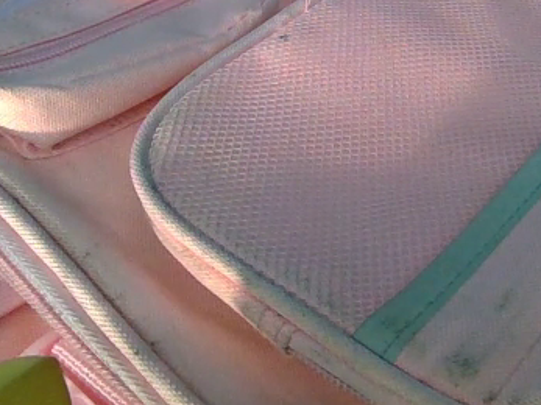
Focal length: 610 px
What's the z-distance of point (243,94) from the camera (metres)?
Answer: approximately 0.167 metres
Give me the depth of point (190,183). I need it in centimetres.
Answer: approximately 14.9 centimetres
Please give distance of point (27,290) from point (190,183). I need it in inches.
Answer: approximately 1.7 inches
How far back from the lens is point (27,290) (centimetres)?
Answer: approximately 14.5 centimetres
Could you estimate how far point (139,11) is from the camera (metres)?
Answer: approximately 0.211 metres
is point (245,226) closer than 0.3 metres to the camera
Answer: yes
